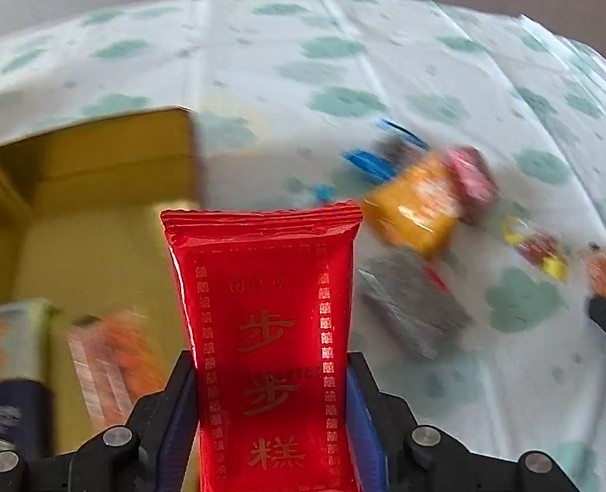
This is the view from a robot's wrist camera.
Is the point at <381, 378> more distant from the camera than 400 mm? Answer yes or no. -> No.
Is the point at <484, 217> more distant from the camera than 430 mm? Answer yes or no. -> No.
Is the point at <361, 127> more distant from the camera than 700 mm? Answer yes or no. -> No.
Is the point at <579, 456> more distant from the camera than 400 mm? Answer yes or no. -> No.
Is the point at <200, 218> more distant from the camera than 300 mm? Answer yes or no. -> No.
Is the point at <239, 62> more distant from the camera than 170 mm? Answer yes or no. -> Yes.
